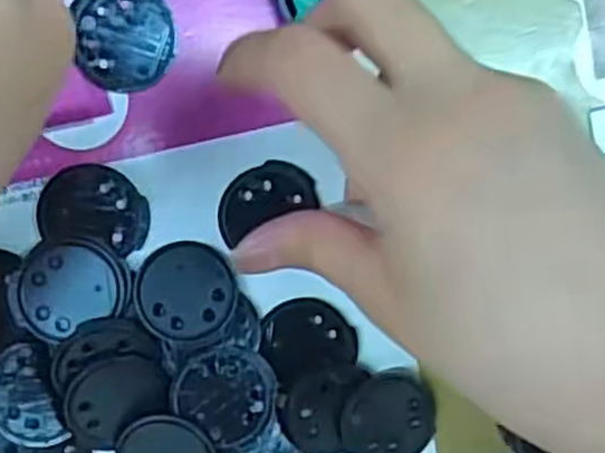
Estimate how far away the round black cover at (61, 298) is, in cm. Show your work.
Endpoints: (7, 293), (130, 292)
Real size ≈ 3.5 cm
Size in pixels = √((130 − 7)² + (293 − 292)²) = 123 px
Focal length ≈ 800 px
Distance = focal length × real size / size in pixels = 800 × 3.5 / 123 = 22.8 cm
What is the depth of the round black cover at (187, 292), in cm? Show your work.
Endpoints: (134, 293), (240, 293)
Real size ≈ 3.1 cm
Size in pixels = 240 − 134 = 106 px
Distance = focal length × real size / size in pixels = 800 × 3.1 / 106 = 23.4 cm
